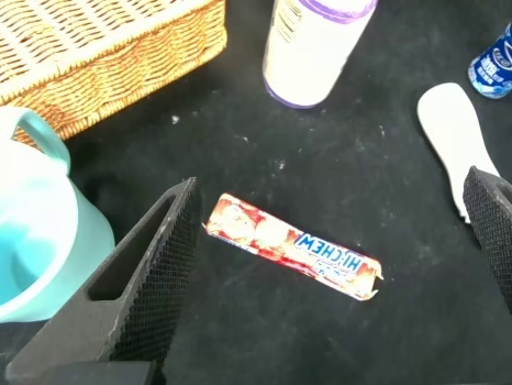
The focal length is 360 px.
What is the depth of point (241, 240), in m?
0.249
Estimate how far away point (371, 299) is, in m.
0.267
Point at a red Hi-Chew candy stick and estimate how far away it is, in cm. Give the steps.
Position in the image: (241, 224)
Edges: (213, 212), (372, 281)
Span in pixels = √((372 - 213)² + (281 - 212)²) = 173 px
Real span ≈ 12.3 cm
Depth = focal length · real span / span in pixels = 360 · 12.3 / 173 = 25.6 cm
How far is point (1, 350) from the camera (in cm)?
20.5
